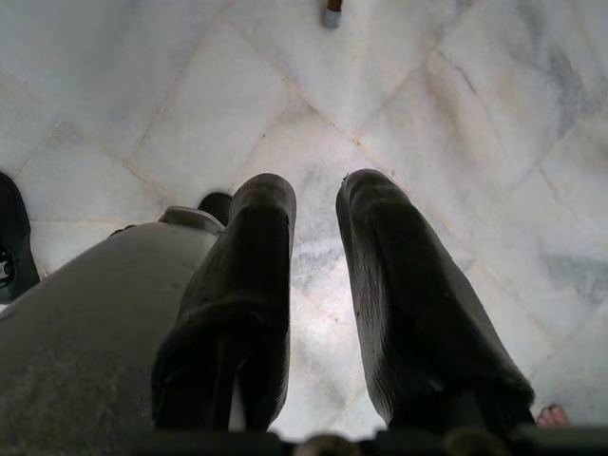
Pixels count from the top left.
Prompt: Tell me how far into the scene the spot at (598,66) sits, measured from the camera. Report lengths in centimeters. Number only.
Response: 68.0

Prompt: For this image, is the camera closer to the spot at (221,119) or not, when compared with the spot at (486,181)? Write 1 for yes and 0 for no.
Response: 1

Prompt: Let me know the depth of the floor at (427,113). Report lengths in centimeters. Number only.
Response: 64.2

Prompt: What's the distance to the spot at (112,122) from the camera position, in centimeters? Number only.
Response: 57.0

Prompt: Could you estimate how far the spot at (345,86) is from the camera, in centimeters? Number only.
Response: 61.3

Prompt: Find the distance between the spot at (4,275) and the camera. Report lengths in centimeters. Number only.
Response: 56.1

